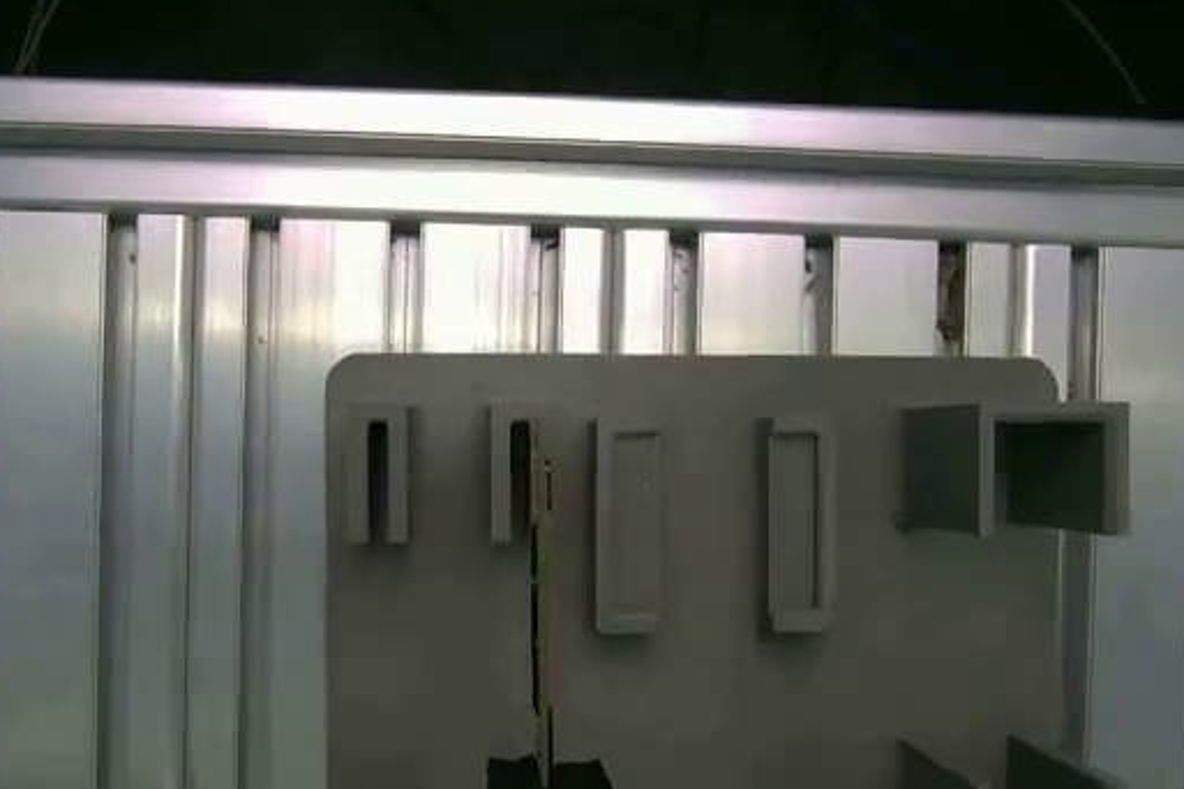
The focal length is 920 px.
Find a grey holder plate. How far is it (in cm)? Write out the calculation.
Location: (804, 656)
Edge pixels: (328, 632), (1053, 640)
Span in the image = √((1053 - 328)² + (640 - 632)²) = 725 px
Physical span ≈ 20.6 cm
Depth = focal length × physical span / span in the image = 920 × 20.6 / 725 = 26.1 cm
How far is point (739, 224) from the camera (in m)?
0.264
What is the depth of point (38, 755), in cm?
25.7
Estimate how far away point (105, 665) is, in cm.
25.8
